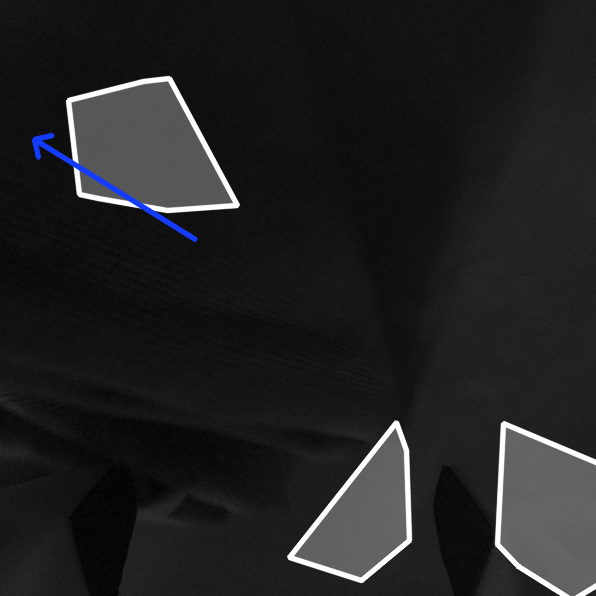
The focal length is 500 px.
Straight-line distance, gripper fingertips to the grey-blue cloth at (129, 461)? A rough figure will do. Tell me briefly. approx 0.03 m
